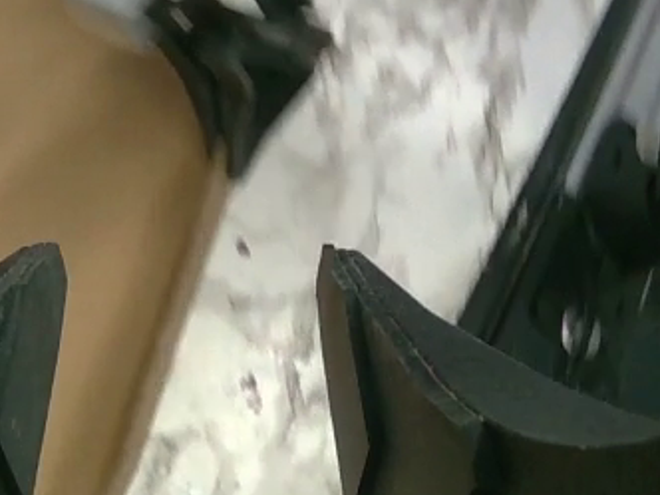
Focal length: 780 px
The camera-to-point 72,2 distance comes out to 30.4 cm.
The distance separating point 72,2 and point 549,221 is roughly 38.5 cm.
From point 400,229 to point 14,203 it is 24.5 cm.
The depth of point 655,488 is 4.6 cm.
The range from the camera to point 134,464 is 40.1 cm.
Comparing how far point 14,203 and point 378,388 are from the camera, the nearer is point 378,388.
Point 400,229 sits 52.2 cm from the camera.
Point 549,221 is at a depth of 57.6 cm.
